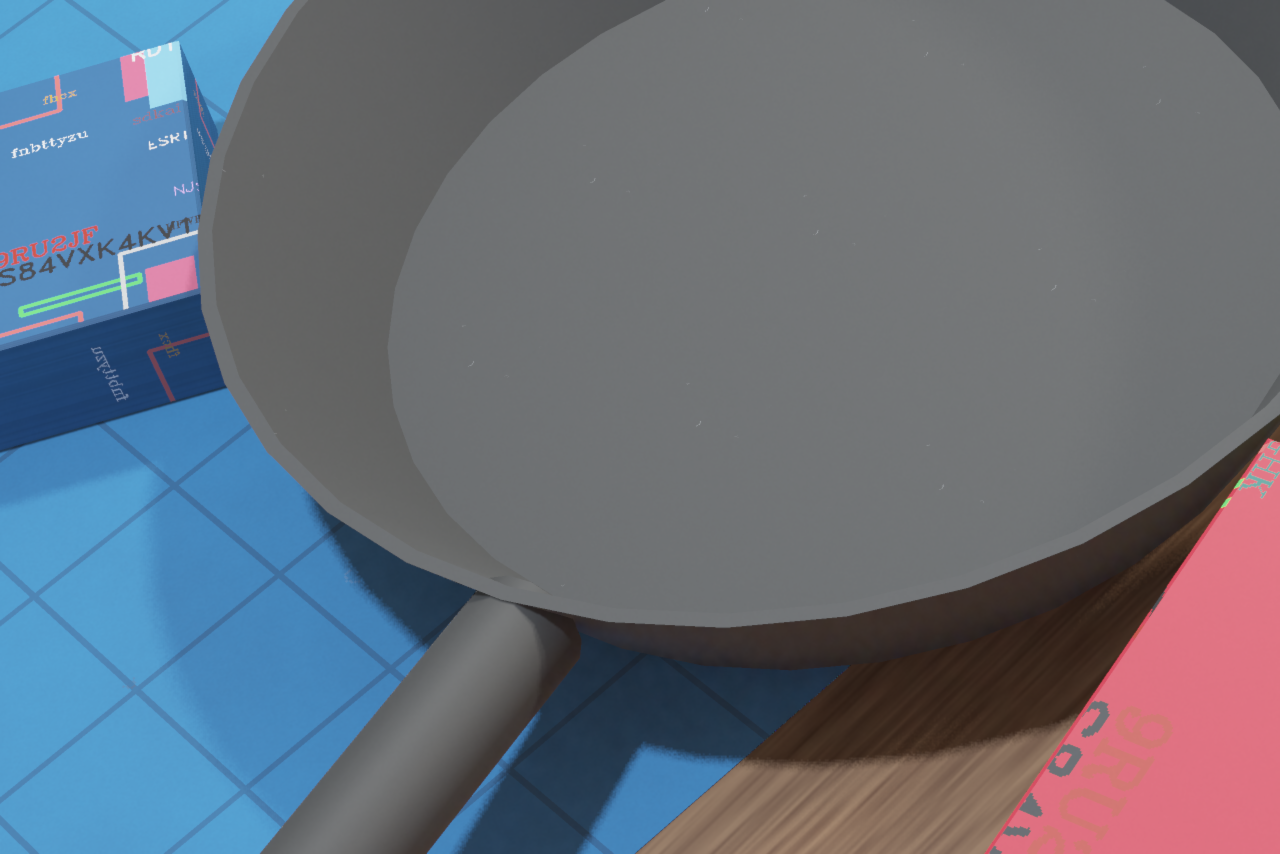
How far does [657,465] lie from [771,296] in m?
0.046

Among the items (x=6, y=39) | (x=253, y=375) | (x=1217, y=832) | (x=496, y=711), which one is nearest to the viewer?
(x=1217, y=832)

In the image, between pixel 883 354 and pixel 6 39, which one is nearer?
pixel 883 354

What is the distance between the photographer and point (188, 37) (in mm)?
835

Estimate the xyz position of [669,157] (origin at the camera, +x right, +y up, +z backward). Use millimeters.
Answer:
(6, 56, -771)

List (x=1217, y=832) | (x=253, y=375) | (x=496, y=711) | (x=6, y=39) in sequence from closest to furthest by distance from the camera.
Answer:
(x=1217, y=832), (x=496, y=711), (x=253, y=375), (x=6, y=39)

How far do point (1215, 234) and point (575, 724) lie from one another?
159 millimetres

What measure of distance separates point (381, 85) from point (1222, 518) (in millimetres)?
350

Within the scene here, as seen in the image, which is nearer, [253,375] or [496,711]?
[496,711]

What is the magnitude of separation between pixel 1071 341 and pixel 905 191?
0.182 ft

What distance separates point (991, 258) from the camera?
733 millimetres

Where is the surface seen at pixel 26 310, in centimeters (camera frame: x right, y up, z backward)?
(-12.3, 2.3, -74.8)

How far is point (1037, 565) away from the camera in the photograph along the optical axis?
2.077 feet

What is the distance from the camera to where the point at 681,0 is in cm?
80.1

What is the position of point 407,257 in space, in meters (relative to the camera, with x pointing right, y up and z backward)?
(-0.048, 0.035, -0.769)

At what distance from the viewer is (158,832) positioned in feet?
2.267

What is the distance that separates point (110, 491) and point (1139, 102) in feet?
0.726

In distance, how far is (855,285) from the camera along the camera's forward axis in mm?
736

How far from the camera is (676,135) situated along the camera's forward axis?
2.542 ft

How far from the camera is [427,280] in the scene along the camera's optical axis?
30.05 inches

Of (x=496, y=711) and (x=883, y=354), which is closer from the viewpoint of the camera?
(x=496, y=711)

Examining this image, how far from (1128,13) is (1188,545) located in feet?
0.451

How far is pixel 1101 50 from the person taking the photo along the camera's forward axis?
0.763 metres
